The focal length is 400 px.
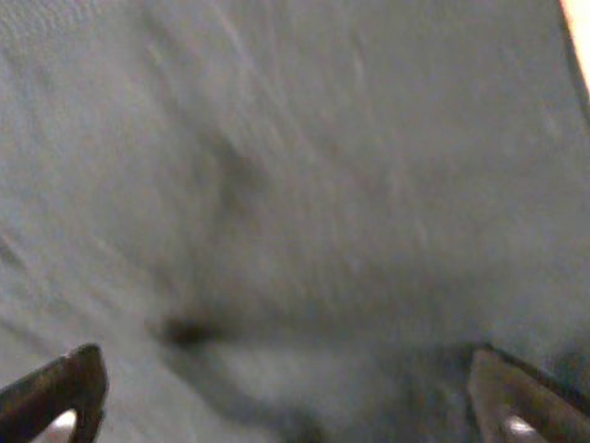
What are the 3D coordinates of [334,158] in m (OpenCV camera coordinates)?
(0.011, -0.018, 0.110)

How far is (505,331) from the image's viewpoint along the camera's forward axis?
9.9cm

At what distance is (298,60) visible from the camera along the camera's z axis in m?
0.11

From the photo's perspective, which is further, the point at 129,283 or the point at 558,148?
the point at 129,283

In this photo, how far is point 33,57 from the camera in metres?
0.14

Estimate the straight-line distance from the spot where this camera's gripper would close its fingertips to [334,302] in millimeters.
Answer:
22

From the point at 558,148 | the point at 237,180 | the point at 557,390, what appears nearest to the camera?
the point at 557,390

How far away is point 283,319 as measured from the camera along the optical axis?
0.11 m

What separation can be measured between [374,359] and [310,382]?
19mm

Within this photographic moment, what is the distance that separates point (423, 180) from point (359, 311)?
3.9 cm

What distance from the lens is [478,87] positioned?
0.332 feet

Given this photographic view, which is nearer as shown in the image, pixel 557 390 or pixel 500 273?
pixel 557 390

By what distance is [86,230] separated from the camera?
0.13 m

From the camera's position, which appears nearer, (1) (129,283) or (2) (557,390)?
(2) (557,390)

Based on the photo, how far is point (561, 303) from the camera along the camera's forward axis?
9.6cm

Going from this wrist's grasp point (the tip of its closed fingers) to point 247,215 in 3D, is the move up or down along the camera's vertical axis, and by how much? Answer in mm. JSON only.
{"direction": "up", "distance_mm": 36}

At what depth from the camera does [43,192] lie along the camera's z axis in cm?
13.5

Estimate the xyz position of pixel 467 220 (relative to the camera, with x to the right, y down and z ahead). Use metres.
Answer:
(0.044, 0.000, 0.102)

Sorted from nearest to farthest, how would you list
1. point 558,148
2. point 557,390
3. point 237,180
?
point 557,390 → point 558,148 → point 237,180

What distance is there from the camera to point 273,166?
115 millimetres

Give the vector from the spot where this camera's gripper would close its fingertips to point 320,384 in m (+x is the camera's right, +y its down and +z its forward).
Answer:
(0.007, 0.011, 0.016)

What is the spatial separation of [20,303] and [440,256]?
13.8 centimetres

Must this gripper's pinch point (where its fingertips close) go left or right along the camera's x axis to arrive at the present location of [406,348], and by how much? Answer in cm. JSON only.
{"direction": "right", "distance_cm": 2.9}

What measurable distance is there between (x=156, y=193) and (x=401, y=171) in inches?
2.90

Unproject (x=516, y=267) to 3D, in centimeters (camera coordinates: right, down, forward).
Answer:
(5.5, 1.2, 9.9)

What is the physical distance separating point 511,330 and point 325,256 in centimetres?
5.1
